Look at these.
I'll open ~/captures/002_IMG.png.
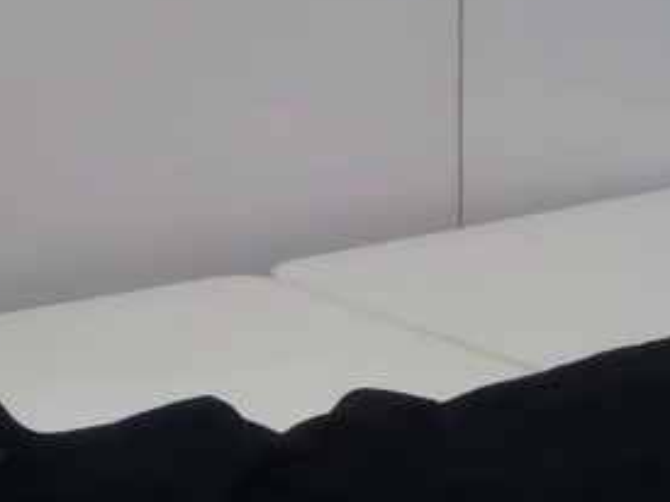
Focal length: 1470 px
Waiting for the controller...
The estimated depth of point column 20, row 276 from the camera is 91 cm.
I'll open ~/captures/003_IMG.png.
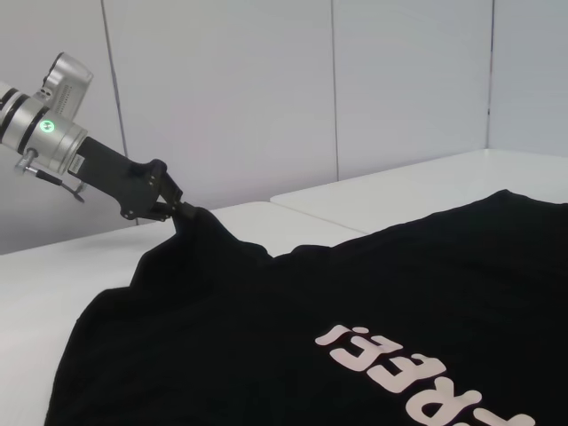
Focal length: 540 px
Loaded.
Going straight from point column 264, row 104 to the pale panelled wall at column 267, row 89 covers 3 cm.
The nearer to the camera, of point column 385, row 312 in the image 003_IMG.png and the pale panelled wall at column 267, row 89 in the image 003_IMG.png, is point column 385, row 312 in the image 003_IMG.png.
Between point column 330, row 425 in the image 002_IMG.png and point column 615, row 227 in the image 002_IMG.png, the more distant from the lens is point column 615, row 227 in the image 002_IMG.png.
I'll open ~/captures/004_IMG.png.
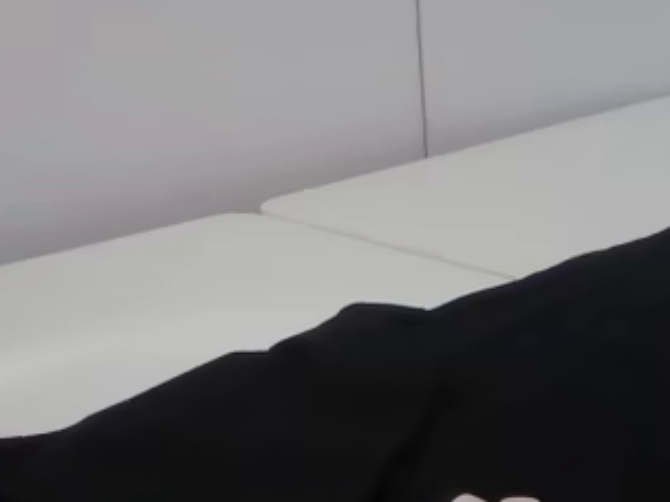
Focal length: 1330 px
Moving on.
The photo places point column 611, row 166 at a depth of 96 cm.
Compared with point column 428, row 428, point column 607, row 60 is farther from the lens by 62 cm.
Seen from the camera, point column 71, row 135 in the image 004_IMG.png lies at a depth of 90 cm.
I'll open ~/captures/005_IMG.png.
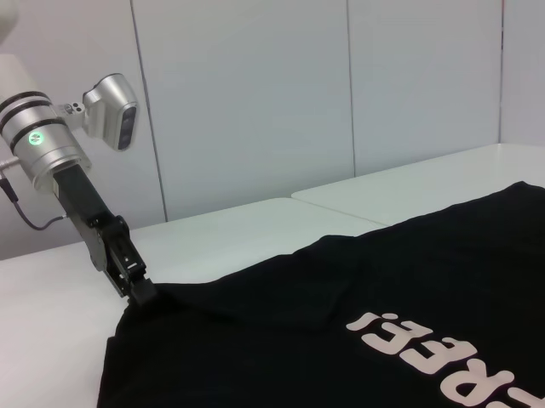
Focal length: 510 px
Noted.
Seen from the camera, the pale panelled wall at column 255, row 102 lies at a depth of 93 cm.
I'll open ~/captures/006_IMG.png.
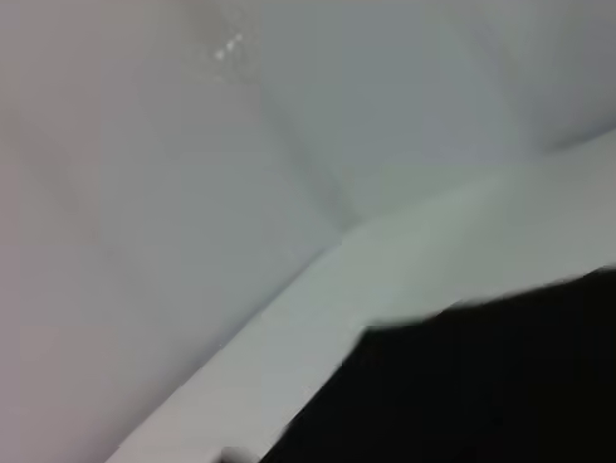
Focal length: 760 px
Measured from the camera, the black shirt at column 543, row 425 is 45 cm away.
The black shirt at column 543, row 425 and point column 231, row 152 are 82 cm apart.
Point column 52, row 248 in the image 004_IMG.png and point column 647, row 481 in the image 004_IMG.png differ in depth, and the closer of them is point column 647, row 481 in the image 004_IMG.png.
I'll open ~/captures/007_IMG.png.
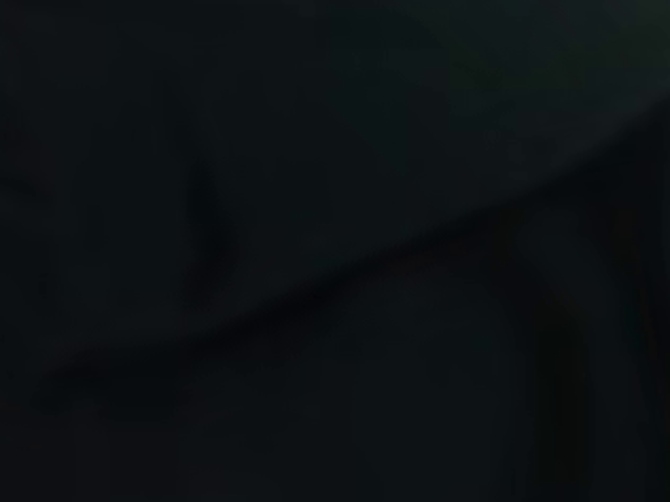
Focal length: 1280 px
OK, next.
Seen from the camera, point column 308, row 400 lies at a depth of 27 cm.
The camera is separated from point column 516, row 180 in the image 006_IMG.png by 102 cm.
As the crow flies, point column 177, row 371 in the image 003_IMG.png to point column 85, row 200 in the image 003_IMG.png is 50 cm.
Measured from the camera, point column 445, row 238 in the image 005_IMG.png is 64 cm away.
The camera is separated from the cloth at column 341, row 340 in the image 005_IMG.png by 42 cm.
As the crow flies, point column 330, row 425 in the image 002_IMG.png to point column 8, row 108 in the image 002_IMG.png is 37 cm.
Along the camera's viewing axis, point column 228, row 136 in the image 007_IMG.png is 30 cm out.
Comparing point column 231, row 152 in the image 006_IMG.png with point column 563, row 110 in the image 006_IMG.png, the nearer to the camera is point column 563, row 110 in the image 006_IMG.png.
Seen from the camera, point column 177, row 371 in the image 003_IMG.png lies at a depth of 41 cm.
